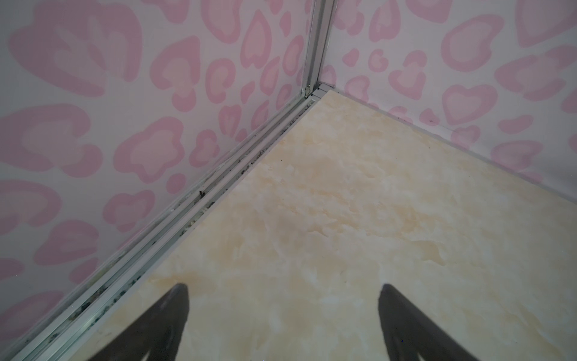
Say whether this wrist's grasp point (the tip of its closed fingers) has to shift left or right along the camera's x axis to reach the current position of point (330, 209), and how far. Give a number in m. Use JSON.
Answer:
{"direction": "right", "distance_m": 0.073}

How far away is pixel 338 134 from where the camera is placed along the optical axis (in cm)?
37.6

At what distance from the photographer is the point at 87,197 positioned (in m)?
0.219

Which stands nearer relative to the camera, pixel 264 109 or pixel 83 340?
pixel 83 340

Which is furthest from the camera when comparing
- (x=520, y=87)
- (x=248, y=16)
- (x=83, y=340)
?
(x=520, y=87)

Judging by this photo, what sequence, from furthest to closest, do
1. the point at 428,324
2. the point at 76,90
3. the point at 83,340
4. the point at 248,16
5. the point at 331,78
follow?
the point at 331,78 → the point at 248,16 → the point at 83,340 → the point at 76,90 → the point at 428,324

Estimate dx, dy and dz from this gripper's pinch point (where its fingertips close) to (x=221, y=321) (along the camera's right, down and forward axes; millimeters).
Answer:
(-62, 87, 118)

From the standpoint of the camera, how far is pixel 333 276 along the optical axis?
0.243m

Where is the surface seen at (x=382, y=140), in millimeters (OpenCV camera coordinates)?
(190, -71, 375)

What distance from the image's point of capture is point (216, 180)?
13.99 inches

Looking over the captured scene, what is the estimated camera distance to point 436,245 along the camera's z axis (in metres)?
0.272

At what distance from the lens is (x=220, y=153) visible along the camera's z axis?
0.371 metres

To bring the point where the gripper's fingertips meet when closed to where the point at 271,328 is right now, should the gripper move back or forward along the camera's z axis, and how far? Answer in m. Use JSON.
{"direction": "forward", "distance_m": 0.118}

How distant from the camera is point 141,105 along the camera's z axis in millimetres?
219

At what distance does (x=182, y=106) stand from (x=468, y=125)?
492 millimetres

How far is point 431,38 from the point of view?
33.4cm

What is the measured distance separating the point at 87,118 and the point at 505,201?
55.5 cm

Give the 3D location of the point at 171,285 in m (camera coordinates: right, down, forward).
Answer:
(-0.123, 0.111, 0.227)

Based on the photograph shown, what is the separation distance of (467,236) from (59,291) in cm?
53.0

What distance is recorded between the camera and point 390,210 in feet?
0.972

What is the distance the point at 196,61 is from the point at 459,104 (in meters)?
0.442

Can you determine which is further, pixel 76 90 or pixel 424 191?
pixel 424 191

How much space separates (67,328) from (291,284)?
0.812 ft

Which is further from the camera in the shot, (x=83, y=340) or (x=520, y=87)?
(x=520, y=87)

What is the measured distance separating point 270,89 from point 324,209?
0.249 metres

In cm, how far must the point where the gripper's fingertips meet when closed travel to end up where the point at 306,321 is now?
15.5

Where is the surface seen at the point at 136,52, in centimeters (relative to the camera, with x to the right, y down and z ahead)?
(-13.8, -11.5, 19.3)
